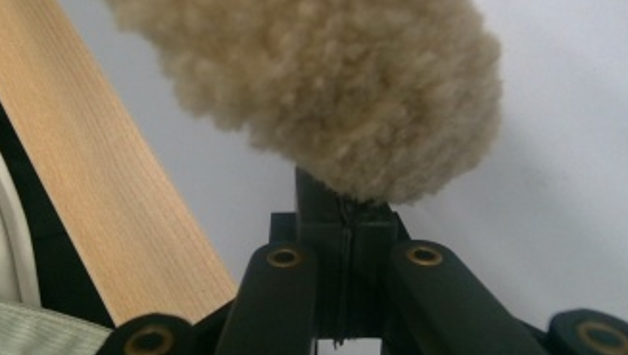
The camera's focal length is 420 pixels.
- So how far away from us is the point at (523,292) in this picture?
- 13.0cm
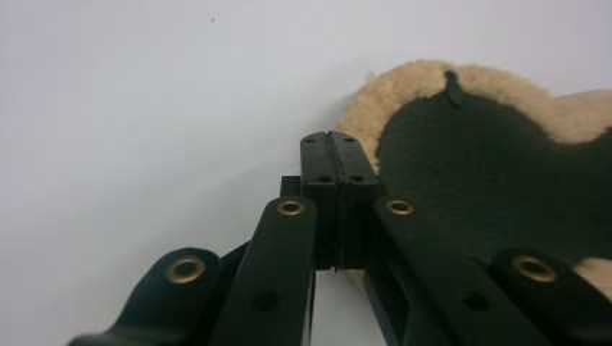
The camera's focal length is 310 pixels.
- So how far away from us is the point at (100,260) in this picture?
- 12.4cm
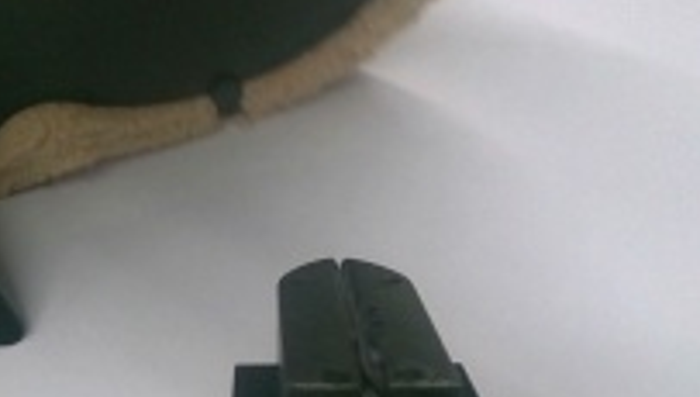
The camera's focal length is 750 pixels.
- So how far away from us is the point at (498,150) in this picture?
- 21.1cm
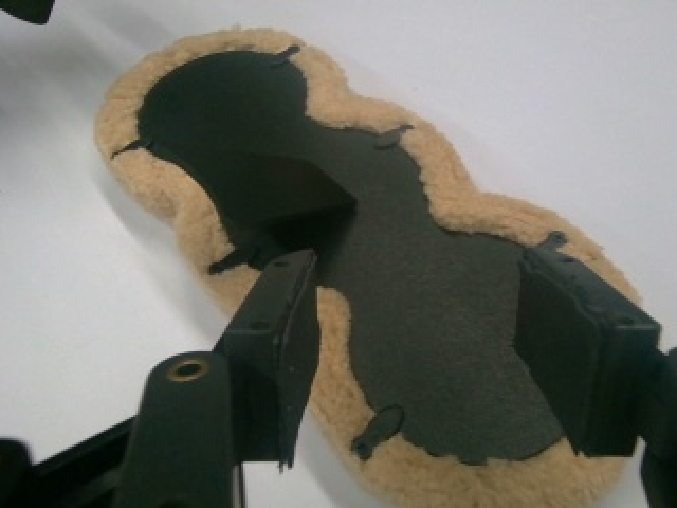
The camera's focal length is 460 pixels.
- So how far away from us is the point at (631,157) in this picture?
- 23.2cm
